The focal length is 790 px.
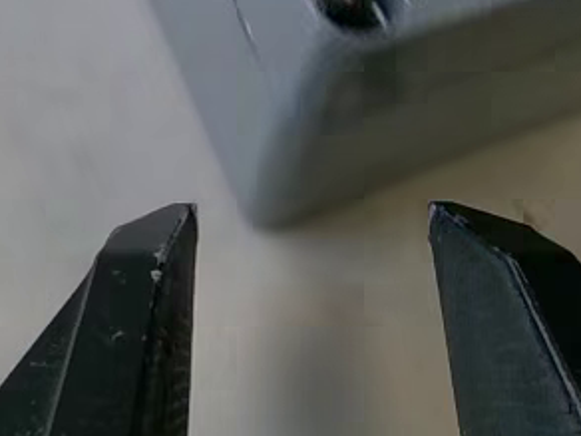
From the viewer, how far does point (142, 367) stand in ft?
0.212

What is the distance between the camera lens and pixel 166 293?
7.3 cm

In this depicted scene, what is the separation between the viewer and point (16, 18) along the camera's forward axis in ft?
0.399

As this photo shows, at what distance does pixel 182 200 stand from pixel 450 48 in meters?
0.054

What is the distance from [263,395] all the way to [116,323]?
0.044 m

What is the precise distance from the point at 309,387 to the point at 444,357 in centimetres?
1.9

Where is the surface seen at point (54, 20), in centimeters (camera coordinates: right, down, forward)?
(-3.8, -3.2, 12.3)

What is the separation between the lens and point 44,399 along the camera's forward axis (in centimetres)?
6.4

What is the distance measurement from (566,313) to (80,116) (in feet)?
0.259

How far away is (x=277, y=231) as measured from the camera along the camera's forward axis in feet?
0.397

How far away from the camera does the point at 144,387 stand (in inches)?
2.51

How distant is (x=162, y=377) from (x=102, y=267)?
12mm

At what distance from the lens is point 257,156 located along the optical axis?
98mm

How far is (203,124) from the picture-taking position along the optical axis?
122 mm

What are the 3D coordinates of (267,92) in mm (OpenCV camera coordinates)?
(-3, -14, 86)

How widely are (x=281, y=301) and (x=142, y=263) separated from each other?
44 mm

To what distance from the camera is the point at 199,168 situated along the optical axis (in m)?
0.120

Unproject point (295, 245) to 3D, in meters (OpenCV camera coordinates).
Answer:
(0.001, 0.004, 0.120)
